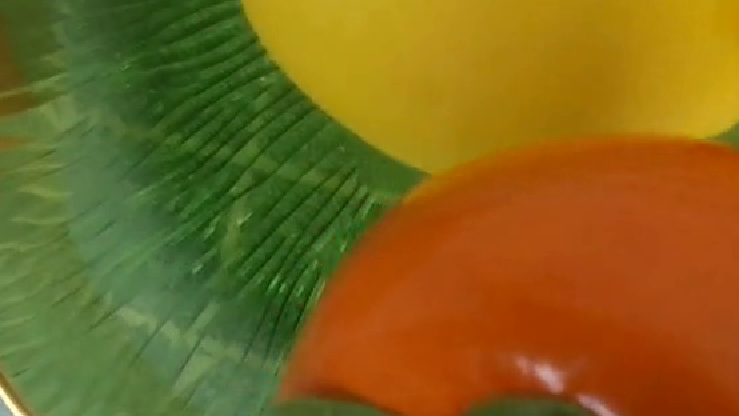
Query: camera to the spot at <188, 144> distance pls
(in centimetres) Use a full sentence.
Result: The spot at <188, 144> is at a depth of 24.5 centimetres.
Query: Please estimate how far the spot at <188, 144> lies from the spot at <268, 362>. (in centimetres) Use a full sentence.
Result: The straight-line distance between the spot at <188, 144> and the spot at <268, 362> is 4.7 centimetres.
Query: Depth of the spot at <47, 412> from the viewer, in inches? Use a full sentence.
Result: Measured from the camera, the spot at <47, 412> is 8.9 inches away.
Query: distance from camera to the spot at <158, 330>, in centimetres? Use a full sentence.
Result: Looking through the camera, the spot at <158, 330> is about 24.2 centimetres away.
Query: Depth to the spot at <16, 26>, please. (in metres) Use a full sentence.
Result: The camera sees the spot at <16, 26> at a depth of 0.236 metres.
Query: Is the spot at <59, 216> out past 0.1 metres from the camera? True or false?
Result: True.
